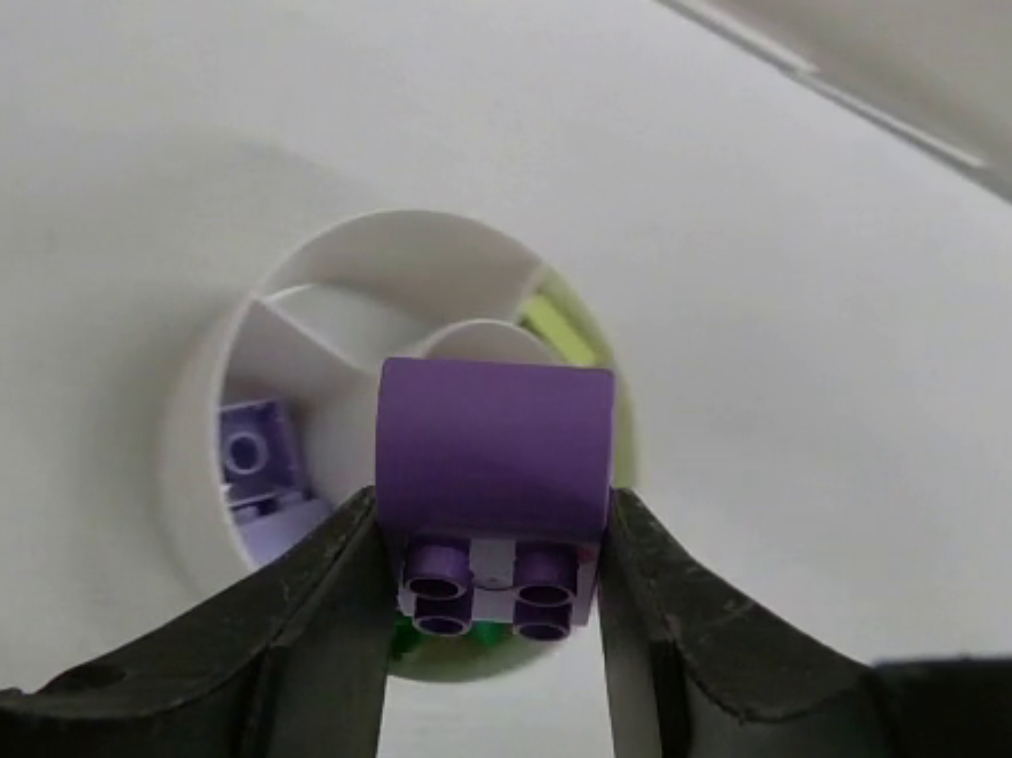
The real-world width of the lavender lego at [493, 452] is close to 3.1 centimeters.
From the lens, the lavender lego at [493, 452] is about 12.0 centimeters away.
